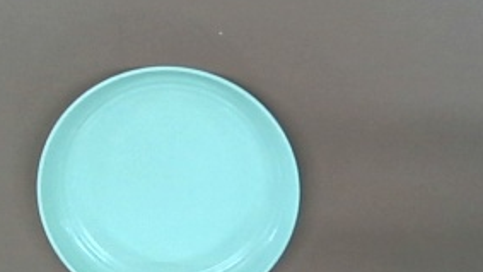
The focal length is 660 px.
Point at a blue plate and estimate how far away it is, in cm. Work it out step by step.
Position in the image: (168, 173)
Edge pixels: (38, 189), (299, 189)
Size in pixels = 299 − 38 = 261 px
Actual size ≈ 20.4 cm
Distance = focal length × actual size / size in pixels = 660 × 20.4 / 261 = 51.6 cm
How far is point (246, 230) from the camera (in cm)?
53.5
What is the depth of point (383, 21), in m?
0.491
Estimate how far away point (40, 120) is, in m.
0.510
